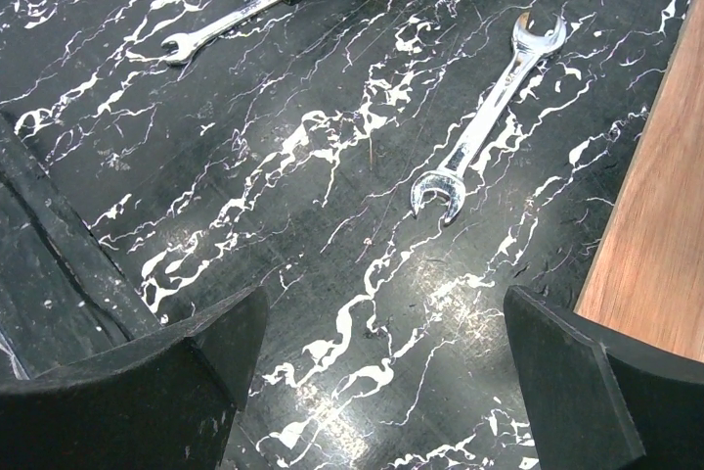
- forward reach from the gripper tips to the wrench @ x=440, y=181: 17.6 centimetres.
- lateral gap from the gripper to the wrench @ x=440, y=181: 4.5 centimetres to the right.
